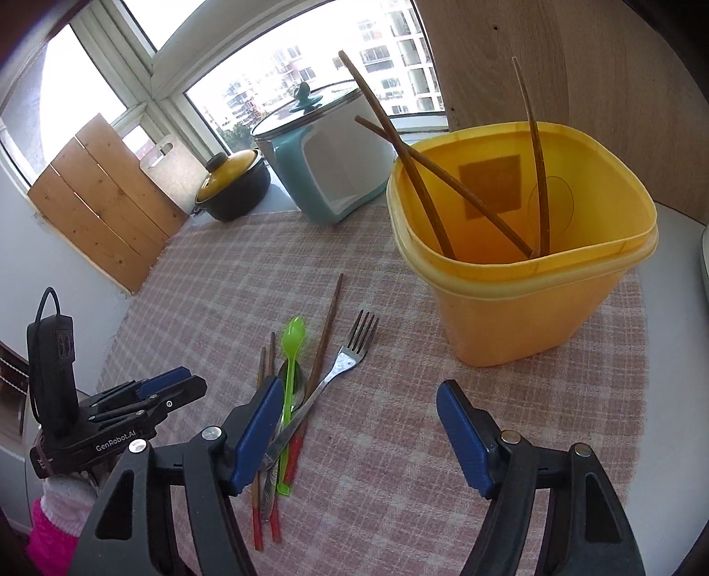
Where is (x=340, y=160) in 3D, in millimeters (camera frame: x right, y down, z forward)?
(-19, -175, 289)

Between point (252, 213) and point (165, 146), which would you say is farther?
point (165, 146)

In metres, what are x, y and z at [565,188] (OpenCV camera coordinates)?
(0.152, -0.087, 0.142)

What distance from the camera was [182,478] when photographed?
0.188 ft

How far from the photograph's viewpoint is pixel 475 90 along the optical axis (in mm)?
243

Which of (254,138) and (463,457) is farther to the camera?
(254,138)

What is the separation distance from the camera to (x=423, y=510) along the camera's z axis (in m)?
0.159

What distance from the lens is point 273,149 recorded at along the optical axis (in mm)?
271

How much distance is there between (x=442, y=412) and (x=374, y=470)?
12.4 cm

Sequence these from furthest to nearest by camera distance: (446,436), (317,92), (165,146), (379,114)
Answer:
(165,146) → (317,92) → (446,436) → (379,114)

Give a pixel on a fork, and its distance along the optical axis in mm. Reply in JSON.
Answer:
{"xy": [349, 354], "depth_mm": 249}

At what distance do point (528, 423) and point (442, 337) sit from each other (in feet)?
0.344

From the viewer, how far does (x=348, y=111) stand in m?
0.251

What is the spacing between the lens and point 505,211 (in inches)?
7.15

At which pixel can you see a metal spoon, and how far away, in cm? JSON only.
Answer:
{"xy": [300, 390], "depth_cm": 24.3}

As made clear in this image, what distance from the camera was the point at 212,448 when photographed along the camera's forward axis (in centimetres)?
6.5

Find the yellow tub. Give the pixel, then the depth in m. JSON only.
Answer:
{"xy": [531, 310], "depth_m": 0.110}

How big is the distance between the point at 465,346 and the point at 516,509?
135 millimetres

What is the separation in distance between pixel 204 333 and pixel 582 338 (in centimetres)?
44.7

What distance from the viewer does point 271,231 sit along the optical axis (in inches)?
15.87
